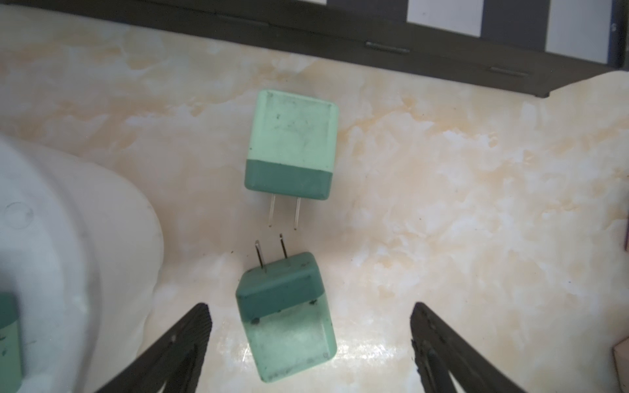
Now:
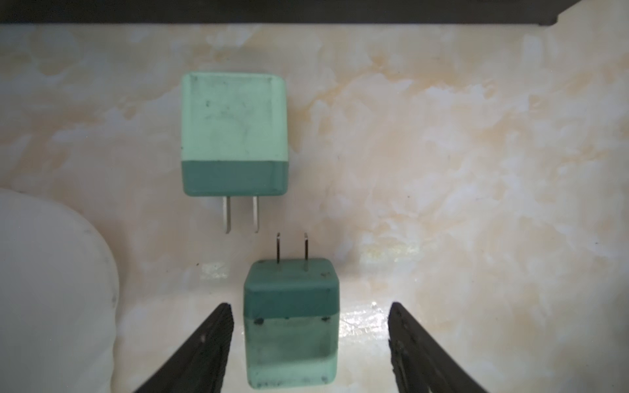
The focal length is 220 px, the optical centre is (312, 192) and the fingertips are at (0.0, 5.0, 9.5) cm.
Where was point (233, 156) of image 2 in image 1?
[292, 162]
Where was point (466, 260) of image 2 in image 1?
[462, 281]
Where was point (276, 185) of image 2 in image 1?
[323, 191]
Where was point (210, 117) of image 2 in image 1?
[278, 128]
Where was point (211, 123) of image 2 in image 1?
[278, 133]
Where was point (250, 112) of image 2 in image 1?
[310, 128]
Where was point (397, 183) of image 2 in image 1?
[412, 205]
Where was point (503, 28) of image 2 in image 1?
[508, 94]
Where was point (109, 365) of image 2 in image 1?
[141, 336]
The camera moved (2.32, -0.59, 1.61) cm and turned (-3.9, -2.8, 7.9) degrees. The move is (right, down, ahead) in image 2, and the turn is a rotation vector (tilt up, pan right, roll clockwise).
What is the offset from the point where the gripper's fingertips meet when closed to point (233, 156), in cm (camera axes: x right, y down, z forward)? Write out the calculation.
In image 1: (292, 162)
Lens distortion: small
Without the rotation = (292, 162) rotated by (3.9, 2.8, -7.9) degrees = (298, 149)
Shift in x = 298 - 233 = 65 px
Pixels from centre = 298 - 312 = -14 px
Depth = (focal length · move right - pixels from centre · move ahead) / shift = (220 · 2.32 - (-14) · 1.61) / 65 = (510.4 - (-22.54)) / 65 = 532.94 / 65 = 8.2 cm
Right of the camera = (x - centre x) · depth / focal length = (233 - 312) · 8.2 / 220 = -2.9 cm
Down from the camera = (y - centre y) · depth / focal length = (156 - 192) · 8.2 / 220 = -1.3 cm
From the fingertips = (right, down, depth) - fingertips = (-2.9, -1.3, 8.2) - (0.0, 5.0, 9.5) = (-2.9, -6.3, -1.3) cm
Between the fingers? no
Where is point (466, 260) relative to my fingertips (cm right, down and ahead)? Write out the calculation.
In image 1: (462, 281)
Lens distortion: small
Without the rotation = (462, 281) rotated by (3.9, 2.8, -7.9) degrees = (485, 245)
Shift in x = 485 - 466 = 19 px
Pixels from centre = 485 - 312 = 173 px
Depth = (focal length · move right - pixels from centre · move ahead) / shift = (220 · 2.32 - 173 · 1.61) / 19 = (510.4 - 278.53) / 19 = 231.87 / 19 = 12.2 cm
Right of the camera ≈ 8.5 cm
Down from the camera ≈ 3.5 cm
From the fingertips = (right, down, depth) - fingertips = (8.5, 3.5, 12.2) - (0.0, 5.0, 9.5) = (8.5, -1.5, 2.7) cm
Between the fingers? no
